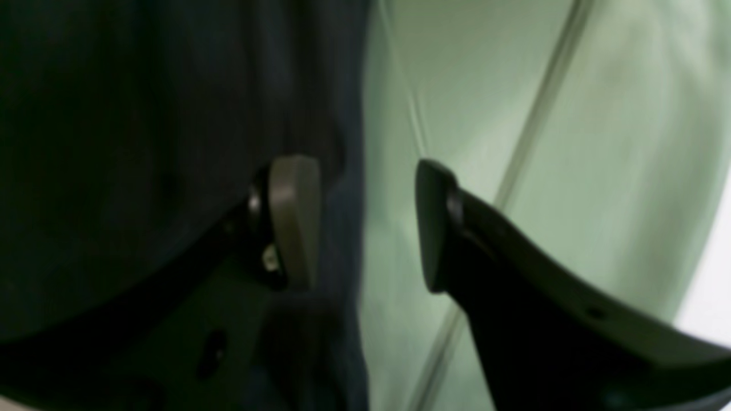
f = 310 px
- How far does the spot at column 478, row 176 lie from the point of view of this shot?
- Approximately 19.0 cm.
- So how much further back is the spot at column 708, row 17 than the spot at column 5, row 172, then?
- Approximately 6.8 cm.
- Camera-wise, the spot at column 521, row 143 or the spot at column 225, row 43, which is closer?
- The spot at column 225, row 43.
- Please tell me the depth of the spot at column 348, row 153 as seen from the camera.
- Approximately 17.0 cm.
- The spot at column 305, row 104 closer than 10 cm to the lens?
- No.
